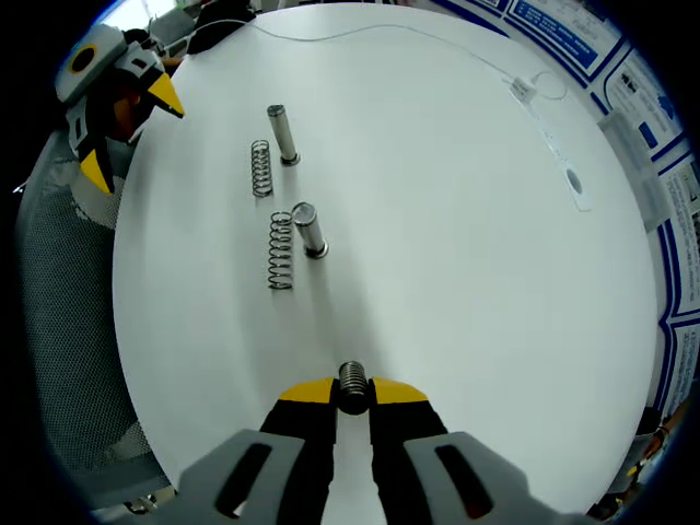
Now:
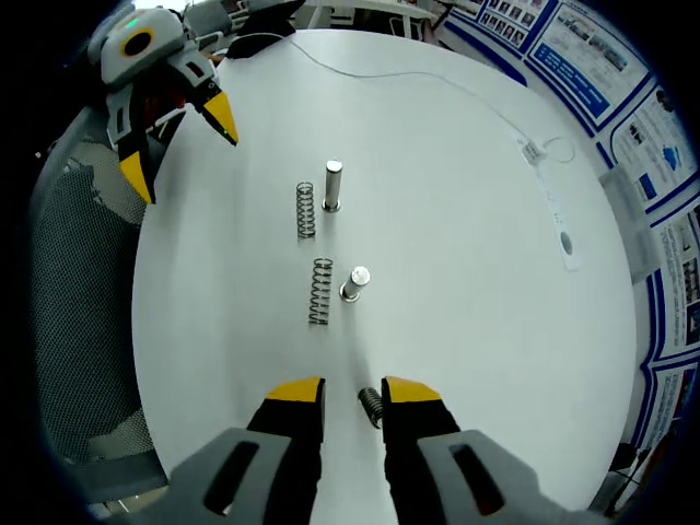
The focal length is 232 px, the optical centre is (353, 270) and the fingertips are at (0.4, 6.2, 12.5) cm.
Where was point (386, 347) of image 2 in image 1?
[371, 318]
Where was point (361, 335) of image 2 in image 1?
[336, 299]
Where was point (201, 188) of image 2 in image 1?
[167, 175]
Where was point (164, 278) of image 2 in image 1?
[137, 270]
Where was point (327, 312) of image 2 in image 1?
[290, 274]
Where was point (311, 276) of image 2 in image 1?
[268, 234]
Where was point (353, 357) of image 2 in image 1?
[328, 326]
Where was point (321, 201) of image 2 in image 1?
[276, 155]
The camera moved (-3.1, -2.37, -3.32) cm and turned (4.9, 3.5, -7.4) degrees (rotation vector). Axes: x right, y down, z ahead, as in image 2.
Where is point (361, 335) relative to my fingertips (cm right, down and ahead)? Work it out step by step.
In image 1: (336, 299)
Lens distortion: small
With the camera's turn undone = (336, 299) rotated by (-4.9, -3.5, 7.4) degrees = (316, 316)
Disparity in x = 316 − 361 = -45 px
Pixels from centre = 316 − 353 = -37 px
Depth = (focal length × move right − pixels from centre × move ahead) ÷ disparity = (232 × (-3.1) − (-37) × (-3.32)) ÷ (-45) = (-719.2 − 122.84) ÷ (-45) = -842.04 ÷ (-45) = 18.7 cm
Right of the camera ≈ 0.6 cm
Down from the camera ≈ 5.4 cm
From the fingertips = (right, down, depth) − fingertips = (0.6, 5.4, 18.7) − (0.4, 6.2, 12.5) = (0.2, -0.8, 6.2) cm
Would closing now pinch that exact spot? no
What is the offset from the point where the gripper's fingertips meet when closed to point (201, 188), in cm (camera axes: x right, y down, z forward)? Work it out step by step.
In image 1: (167, 175)
Lens distortion: too large to triangulate
Estimated depth ≈ 19.5 cm
Right of the camera ≈ -16.1 cm
Down from the camera ≈ -8.7 cm
From the fingertips = (right, down, depth) − fingertips = (-16.1, -8.7, 19.5) − (0.4, 6.2, 12.5) = (-16.5, -14.9, 7.0) cm
Would closing now pinch that exact spot? no
